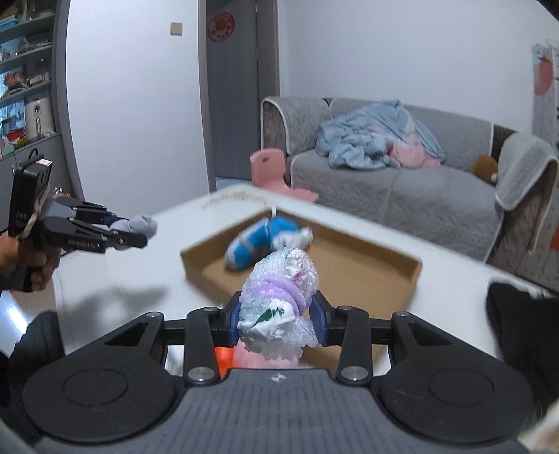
Question: I'd like the distance from the camera to pixel (339, 178). In cm, please.
Answer: 127.6

Question: I'd like the distance from the camera to the box at (349, 268). In cm, please.
Answer: 42.8

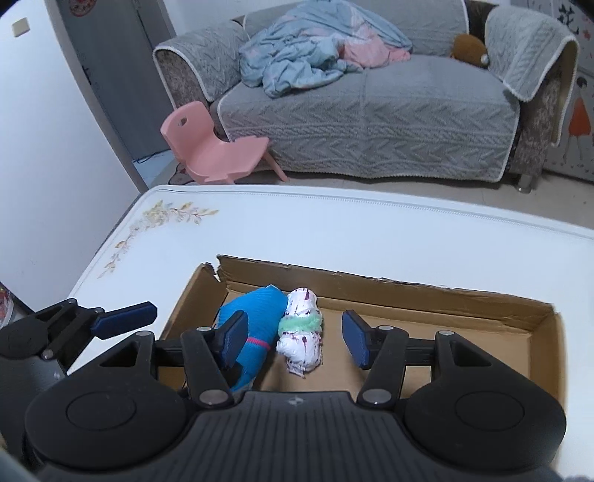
Question: I'd like the distance from the camera to the mint-green cuff at (301, 326). In cm, please.
Answer: 21.3

Question: I'd like the distance from the camera to pixel (496, 246). In cm, please.
Answer: 24.8

